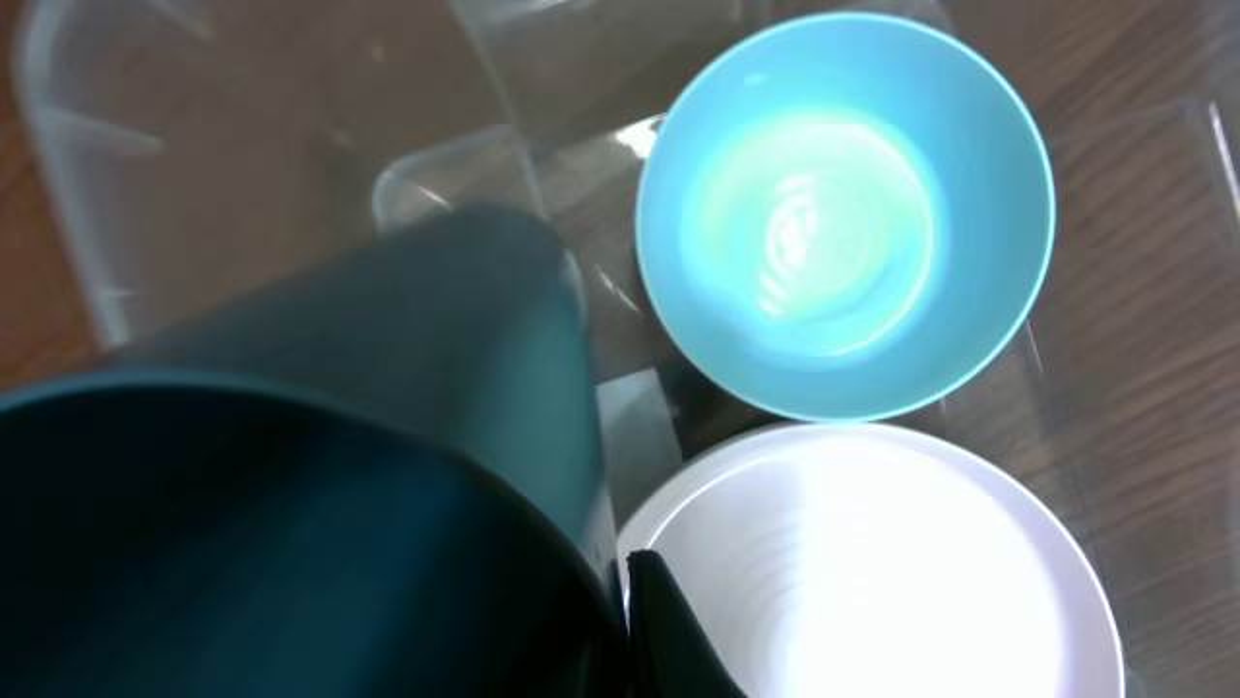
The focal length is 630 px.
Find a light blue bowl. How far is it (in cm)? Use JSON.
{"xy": [845, 196], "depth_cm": 22.2}
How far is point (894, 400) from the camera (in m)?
0.194
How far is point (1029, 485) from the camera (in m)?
0.249
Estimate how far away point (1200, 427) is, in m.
0.240
